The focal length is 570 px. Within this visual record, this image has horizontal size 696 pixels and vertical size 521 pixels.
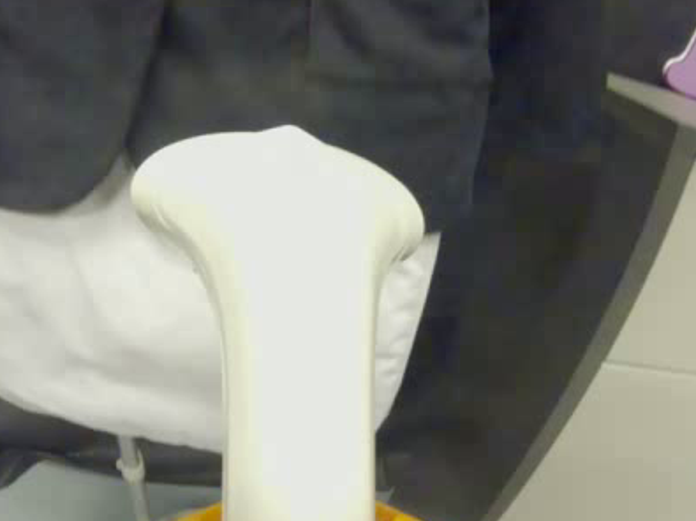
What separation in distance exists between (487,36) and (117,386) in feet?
1.008

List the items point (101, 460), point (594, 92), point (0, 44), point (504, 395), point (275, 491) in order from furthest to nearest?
point (101, 460) → point (504, 395) → point (594, 92) → point (0, 44) → point (275, 491)

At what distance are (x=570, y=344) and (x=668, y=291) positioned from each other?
0.074 m

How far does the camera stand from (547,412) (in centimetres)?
33.3

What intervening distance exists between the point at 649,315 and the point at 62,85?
33.7cm

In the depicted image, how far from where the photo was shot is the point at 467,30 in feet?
0.850

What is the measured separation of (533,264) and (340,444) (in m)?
0.289

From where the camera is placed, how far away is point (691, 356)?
29.2cm

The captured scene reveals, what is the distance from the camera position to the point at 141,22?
0.783 feet

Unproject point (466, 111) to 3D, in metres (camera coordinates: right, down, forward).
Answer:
(0.061, -0.087, 0.278)

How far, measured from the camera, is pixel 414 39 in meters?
0.256

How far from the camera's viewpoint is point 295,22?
0.826 ft

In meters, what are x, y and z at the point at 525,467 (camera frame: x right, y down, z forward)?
(0.125, 0.161, 0.352)

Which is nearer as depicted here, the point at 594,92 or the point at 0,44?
the point at 0,44

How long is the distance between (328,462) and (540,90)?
0.271m

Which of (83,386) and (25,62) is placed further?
(83,386)

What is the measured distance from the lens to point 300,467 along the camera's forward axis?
0.115 m

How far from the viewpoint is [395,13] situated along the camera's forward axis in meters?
0.251

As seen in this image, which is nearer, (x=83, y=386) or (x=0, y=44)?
(x=0, y=44)

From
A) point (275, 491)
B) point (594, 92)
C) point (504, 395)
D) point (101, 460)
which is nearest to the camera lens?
point (275, 491)

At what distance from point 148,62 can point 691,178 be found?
0.887ft

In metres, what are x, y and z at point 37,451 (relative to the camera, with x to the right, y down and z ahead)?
(-0.748, 0.530, 1.156)

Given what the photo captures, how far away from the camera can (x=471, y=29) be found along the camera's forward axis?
0.260 metres
